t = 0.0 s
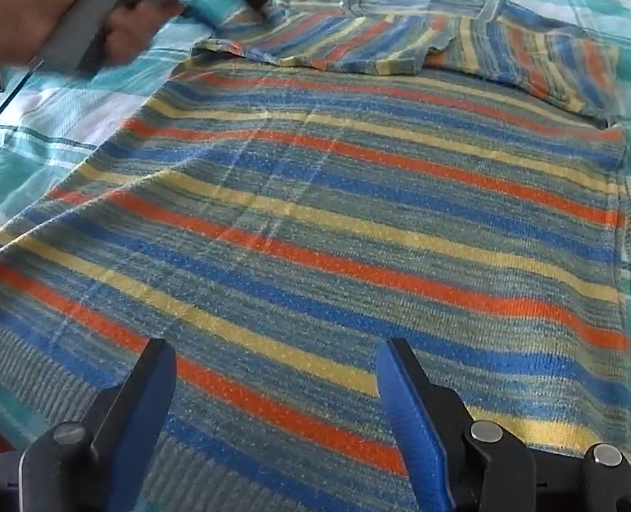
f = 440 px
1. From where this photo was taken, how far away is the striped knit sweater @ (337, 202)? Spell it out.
Twenty-three centimetres
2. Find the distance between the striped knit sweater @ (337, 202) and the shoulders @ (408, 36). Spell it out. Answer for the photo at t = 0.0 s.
Twenty-three centimetres
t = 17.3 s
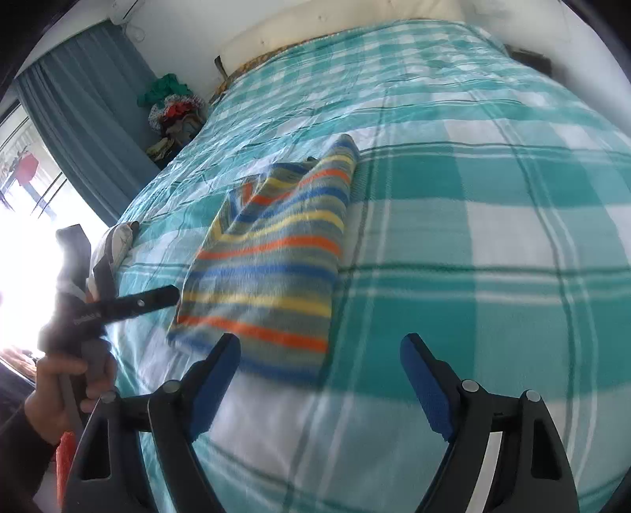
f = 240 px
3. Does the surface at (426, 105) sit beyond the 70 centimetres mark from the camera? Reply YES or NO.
NO
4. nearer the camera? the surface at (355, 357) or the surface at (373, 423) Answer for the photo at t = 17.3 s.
The surface at (373, 423)
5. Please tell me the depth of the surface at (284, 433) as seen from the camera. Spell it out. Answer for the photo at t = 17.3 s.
Thirteen centimetres
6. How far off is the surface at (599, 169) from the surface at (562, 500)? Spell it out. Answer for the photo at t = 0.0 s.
Twenty-three centimetres
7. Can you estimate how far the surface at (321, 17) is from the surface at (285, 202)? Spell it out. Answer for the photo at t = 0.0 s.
Twenty-nine centimetres
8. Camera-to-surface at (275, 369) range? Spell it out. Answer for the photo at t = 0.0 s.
Seventeen centimetres
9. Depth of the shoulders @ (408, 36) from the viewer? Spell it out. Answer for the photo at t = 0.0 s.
Thirty-six centimetres
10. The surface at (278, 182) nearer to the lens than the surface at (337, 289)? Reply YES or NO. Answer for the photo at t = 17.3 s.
NO
